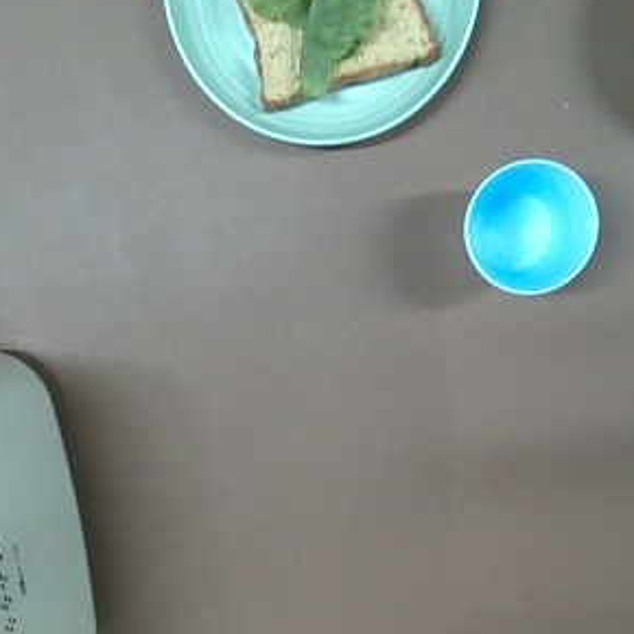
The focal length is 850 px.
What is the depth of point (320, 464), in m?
0.610
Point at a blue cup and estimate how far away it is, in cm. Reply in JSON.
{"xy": [532, 217], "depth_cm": 55.4}
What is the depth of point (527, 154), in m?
0.559
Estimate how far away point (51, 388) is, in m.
0.608
